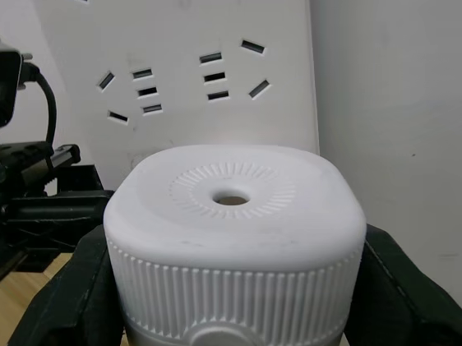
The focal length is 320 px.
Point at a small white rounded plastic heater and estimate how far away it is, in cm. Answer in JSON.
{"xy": [236, 241], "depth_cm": 5.9}
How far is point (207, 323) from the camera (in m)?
0.062
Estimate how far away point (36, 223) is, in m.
0.122
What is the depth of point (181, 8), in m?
0.092
